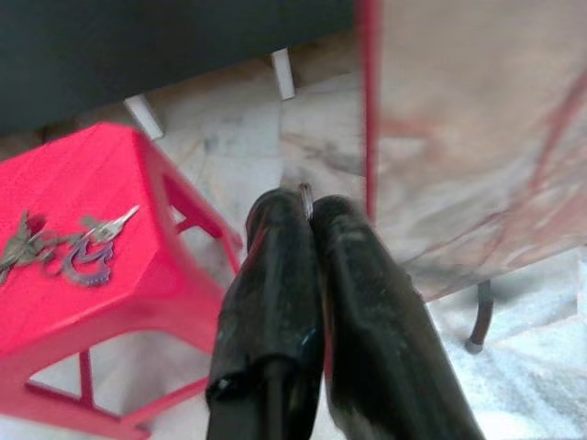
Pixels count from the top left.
Input: Say which is nearer to the lens: pixel (485, 76) or the keys at (20, 247).
Output: pixel (485, 76)
Input: What depth would a depth sensor at the camera report for pixel (372, 66) in cm? A rough figure will do. Number only.
Output: 18
Input: Estimate the distance between the camera and pixel (155, 255). Report lengths in cm. A rough figure will do. Number only.
Output: 37
Input: Find the depth of pixel (488, 407). Report lengths in cm. A rough figure will do. Number only.
Output: 64
Input: Between pixel (555, 51) and pixel (460, 148), which is further from where the shot was taken?
Output: pixel (460, 148)
Input: From the viewpoint of this shot, is pixel (82, 241) under 20cm away? (yes/no)
Output: No
